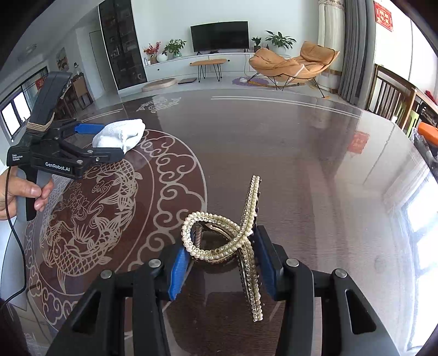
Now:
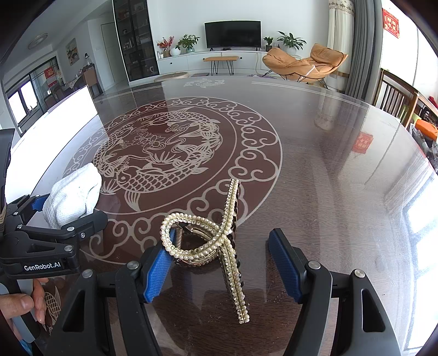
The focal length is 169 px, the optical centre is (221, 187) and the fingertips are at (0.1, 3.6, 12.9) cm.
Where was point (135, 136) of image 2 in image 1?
[71, 193]
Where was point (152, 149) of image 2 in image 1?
[77, 218]
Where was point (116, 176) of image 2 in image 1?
[53, 246]
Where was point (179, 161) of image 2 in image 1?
[91, 243]
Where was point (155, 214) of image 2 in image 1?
[76, 298]
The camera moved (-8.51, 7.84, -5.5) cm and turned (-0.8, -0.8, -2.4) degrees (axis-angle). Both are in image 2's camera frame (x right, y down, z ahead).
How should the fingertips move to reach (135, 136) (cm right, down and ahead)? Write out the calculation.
Match in image 1: (71, 193)
Lens distortion: too large to triangulate
Estimated depth ≈ 23.3 cm
Right of the camera ≈ -13.8 cm
Down from the camera ≈ -8.2 cm
From the fingertips = (right, down, depth) - fingertips = (-13.8, -8.2, 23.3) - (0.1, 3.6, 12.9) = (-13.9, -11.8, 10.4) cm
Is that point where the fingertips would close? no
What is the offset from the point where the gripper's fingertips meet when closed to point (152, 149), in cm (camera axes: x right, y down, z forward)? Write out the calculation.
Match in image 1: (77, 218)
Lens distortion: too large to triangulate
Estimated depth ≈ 20.5 cm
Right of the camera ≈ -9.2 cm
Down from the camera ≈ -5.1 cm
From the fingertips = (right, down, depth) - fingertips = (-9.2, -5.1, 20.5) - (0.1, 3.6, 12.9) = (-9.3, -8.7, 7.6) cm
Is that point where the fingertips would close? no
